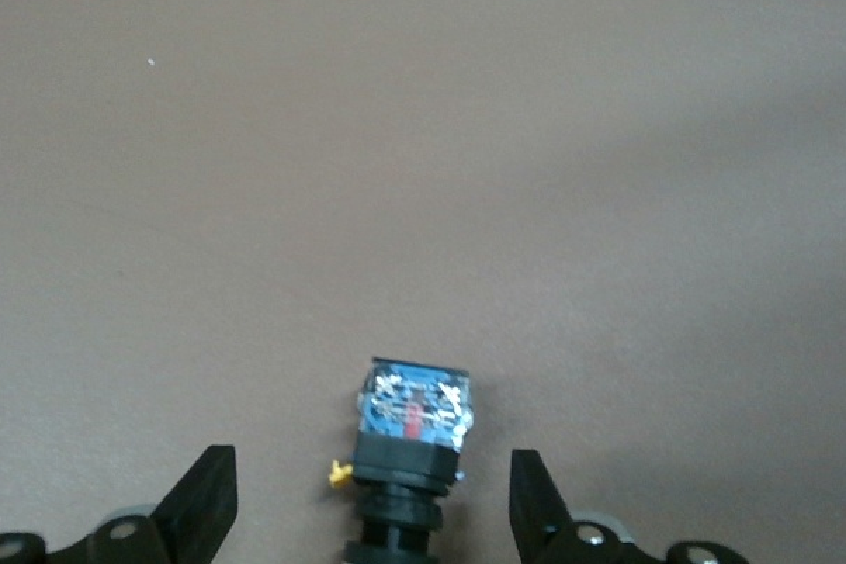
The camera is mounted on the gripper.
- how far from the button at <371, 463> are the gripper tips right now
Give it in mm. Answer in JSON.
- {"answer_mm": 8}
